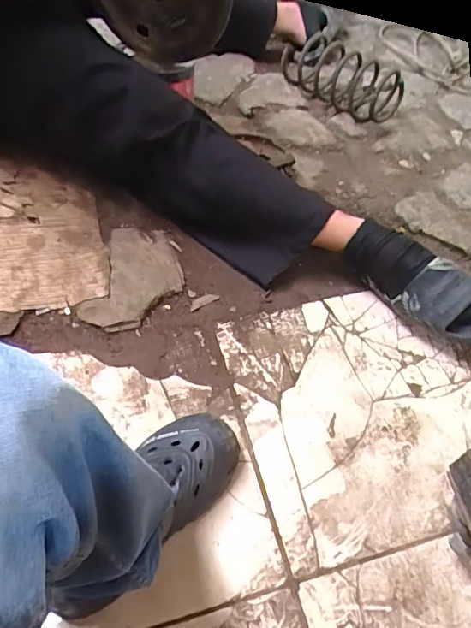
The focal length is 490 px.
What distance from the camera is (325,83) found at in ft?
3.824

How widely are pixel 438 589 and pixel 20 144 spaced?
3.354 ft

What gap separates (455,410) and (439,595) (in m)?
0.257

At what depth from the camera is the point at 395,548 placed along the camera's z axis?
61.7 centimetres

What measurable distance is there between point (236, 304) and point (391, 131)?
0.601 m

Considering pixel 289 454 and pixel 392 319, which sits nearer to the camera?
pixel 289 454

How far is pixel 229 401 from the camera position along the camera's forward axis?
2.381 ft

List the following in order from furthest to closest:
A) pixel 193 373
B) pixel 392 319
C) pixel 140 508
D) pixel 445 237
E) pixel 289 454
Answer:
pixel 445 237, pixel 392 319, pixel 193 373, pixel 289 454, pixel 140 508

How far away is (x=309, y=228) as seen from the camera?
81.1 centimetres

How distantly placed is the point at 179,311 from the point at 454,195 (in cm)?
60.1

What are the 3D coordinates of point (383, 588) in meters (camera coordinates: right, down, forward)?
(0.178, 0.331, 0.591)

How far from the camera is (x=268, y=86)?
47.38 inches

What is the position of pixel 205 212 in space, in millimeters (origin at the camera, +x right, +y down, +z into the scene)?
(-55, -183, 881)

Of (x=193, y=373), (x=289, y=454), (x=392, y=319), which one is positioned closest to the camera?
(x=289, y=454)

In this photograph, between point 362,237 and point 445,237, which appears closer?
point 362,237

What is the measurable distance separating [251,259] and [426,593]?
1.813ft

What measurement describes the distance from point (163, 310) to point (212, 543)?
0.368 m

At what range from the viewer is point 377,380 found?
759 mm

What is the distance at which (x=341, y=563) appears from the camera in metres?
0.603

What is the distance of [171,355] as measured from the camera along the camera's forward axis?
769 millimetres

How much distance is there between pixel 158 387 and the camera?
73.2 centimetres

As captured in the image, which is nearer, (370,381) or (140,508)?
(140,508)

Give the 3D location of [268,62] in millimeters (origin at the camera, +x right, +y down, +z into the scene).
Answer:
(82, -623, 1214)
